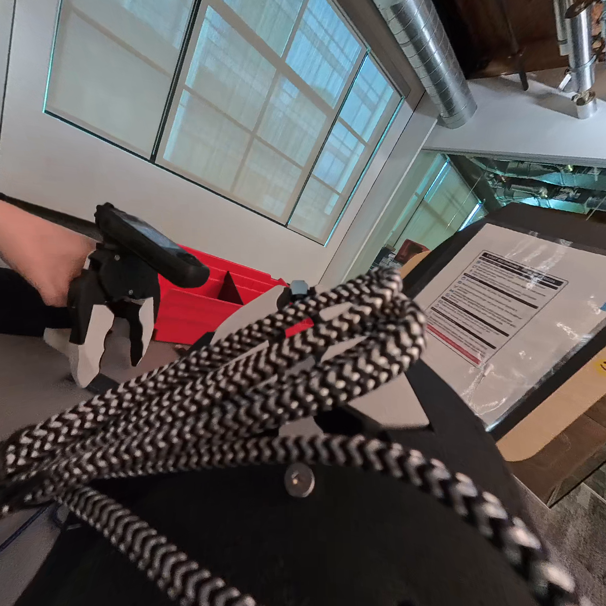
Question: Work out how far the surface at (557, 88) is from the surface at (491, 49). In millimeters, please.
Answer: That's roughly 1005 millimeters.

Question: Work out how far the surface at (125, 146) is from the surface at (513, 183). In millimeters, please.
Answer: That's roughly 4711 millimeters.

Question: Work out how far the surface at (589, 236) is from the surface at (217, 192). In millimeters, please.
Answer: That's roughly 2895 millimeters.

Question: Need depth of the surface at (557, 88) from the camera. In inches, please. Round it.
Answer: It's 89 inches away.

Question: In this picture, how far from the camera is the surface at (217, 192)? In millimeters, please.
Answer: Depth: 2725 millimeters.

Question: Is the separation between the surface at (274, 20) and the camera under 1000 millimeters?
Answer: no

